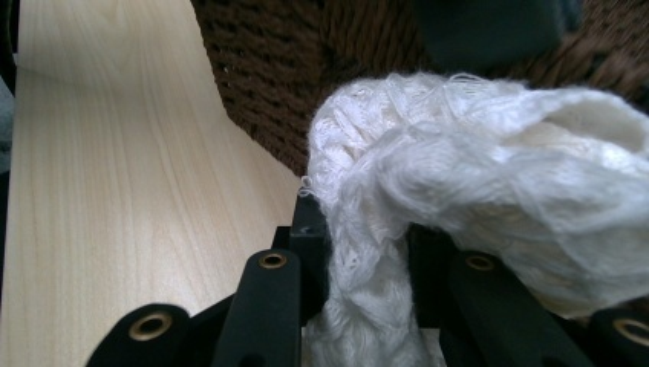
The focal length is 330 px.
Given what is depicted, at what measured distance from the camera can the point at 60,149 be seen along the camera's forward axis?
0.656ft

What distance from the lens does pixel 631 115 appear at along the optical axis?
59 mm

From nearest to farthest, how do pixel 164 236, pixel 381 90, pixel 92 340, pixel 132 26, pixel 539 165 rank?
pixel 539 165 < pixel 381 90 < pixel 92 340 < pixel 164 236 < pixel 132 26

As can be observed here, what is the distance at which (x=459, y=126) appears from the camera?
0.070 meters

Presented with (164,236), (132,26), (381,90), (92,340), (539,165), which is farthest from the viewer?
(132,26)

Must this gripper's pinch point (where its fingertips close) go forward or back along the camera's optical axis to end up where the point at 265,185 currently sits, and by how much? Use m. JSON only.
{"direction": "forward", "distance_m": 0.077}

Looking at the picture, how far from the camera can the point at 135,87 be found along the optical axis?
23.3cm

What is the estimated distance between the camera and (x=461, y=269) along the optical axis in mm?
66

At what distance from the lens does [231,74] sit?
177mm

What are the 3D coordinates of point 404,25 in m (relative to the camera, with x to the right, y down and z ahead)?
(0.021, -0.042, 0.087)

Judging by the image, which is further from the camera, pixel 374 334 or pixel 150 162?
pixel 150 162

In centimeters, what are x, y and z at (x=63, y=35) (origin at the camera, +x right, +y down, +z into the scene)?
(-20.8, -11.8, 26.4)

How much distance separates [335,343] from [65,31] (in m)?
0.327

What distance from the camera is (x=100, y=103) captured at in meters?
0.223

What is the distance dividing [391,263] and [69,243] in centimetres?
17.0

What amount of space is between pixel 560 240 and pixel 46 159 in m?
0.248

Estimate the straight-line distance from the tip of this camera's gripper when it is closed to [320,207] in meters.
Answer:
0.029

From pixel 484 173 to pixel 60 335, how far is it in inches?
7.04

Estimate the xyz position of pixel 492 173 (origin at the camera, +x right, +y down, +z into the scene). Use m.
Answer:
(0.031, -0.002, 0.061)

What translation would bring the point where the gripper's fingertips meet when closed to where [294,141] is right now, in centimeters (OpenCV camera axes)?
(-2.4, -2.8, 6.2)

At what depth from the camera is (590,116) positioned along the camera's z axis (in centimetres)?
6.1

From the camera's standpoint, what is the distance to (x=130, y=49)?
0.257 meters

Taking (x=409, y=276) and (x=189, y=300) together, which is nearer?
(x=409, y=276)

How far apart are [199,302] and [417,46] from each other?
0.454ft

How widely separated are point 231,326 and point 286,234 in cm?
3.7

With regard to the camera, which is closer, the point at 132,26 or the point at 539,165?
the point at 539,165

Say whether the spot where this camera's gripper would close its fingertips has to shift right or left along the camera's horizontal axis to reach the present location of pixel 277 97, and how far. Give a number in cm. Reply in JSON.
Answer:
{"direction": "left", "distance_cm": 3.1}
